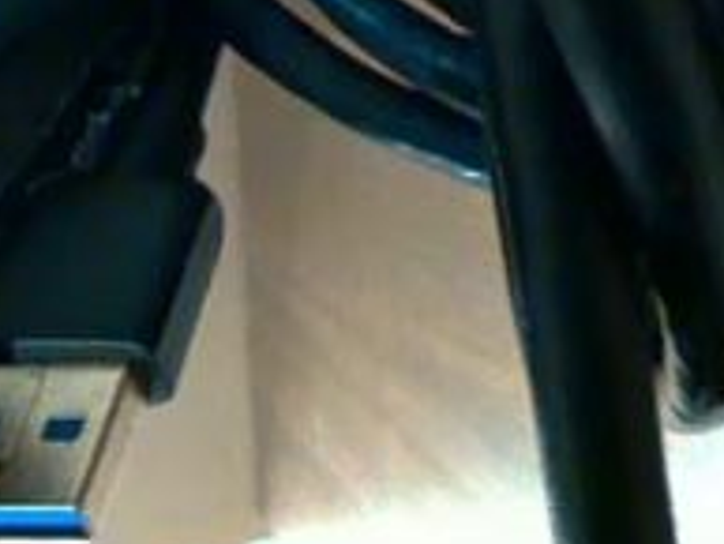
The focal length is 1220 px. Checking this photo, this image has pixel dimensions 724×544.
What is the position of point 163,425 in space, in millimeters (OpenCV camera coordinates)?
(-119, 96, 834)

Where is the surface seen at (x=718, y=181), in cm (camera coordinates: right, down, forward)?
(2.2, -0.5, 7.2)

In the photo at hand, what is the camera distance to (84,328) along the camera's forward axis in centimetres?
10.3

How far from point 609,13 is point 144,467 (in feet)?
2.605

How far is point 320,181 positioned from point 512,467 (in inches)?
9.36

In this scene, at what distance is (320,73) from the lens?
0.384 feet

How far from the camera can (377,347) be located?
1.958 ft

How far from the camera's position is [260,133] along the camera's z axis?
2.490 feet

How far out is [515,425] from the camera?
455mm

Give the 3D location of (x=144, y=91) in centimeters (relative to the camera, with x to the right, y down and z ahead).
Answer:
(-1.9, -1.7, 12.2)

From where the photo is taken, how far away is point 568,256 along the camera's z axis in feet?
0.244

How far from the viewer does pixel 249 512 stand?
856 mm

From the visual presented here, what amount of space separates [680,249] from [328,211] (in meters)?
0.573

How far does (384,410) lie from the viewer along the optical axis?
595 mm

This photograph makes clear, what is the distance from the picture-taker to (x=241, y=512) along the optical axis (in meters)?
0.855
